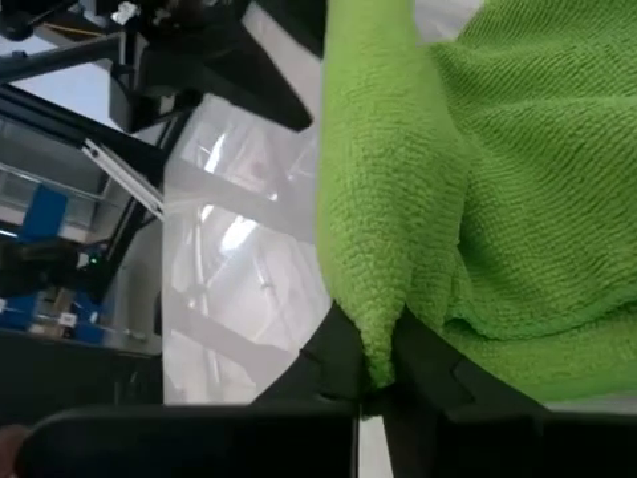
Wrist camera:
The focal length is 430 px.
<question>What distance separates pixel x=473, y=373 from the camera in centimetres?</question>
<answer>6.6 centimeters.</answer>
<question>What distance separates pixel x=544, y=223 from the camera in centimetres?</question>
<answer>10.9 centimeters.</answer>
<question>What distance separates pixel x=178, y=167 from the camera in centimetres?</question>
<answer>38.5 centimeters.</answer>
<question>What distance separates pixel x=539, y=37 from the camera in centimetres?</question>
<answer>13.2 centimeters.</answer>
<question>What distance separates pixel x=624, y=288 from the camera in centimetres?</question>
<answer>9.4 centimeters.</answer>
